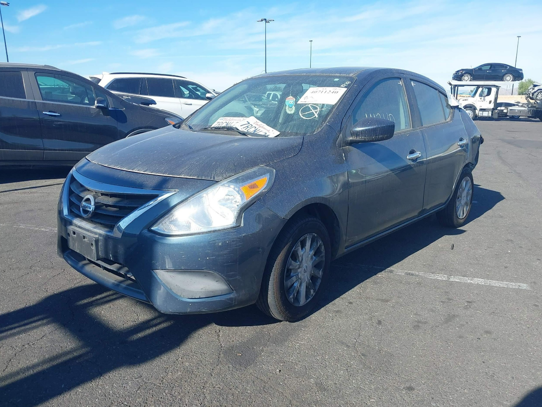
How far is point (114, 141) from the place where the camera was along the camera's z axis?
7897 mm

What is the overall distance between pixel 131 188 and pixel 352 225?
1658mm

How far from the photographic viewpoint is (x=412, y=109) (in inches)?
176

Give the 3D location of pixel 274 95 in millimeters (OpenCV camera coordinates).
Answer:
(27, -915, 4000)

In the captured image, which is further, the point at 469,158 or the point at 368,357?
the point at 469,158

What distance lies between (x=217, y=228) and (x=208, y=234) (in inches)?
2.5

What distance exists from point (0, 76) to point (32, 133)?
2.92 feet

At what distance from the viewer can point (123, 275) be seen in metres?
2.90

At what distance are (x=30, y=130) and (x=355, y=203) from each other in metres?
5.54

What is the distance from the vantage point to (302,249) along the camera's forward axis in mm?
3151

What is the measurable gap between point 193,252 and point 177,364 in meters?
0.66

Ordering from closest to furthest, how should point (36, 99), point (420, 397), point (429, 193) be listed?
point (420, 397)
point (429, 193)
point (36, 99)

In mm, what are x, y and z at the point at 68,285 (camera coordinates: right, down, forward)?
(-1581, 637, 3671)

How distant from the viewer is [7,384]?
2.47 meters

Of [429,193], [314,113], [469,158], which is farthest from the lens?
[469,158]

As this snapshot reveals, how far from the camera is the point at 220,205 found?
2707 millimetres

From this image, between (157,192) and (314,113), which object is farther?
(314,113)

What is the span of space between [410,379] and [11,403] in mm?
2078

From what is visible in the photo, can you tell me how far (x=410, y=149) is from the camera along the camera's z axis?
4.19 meters

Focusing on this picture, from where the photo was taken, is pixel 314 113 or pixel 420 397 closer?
pixel 420 397

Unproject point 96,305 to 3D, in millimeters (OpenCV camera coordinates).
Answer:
(-1246, 725, 3362)

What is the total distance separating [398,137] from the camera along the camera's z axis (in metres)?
4.13

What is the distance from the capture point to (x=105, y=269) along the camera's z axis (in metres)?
2.99
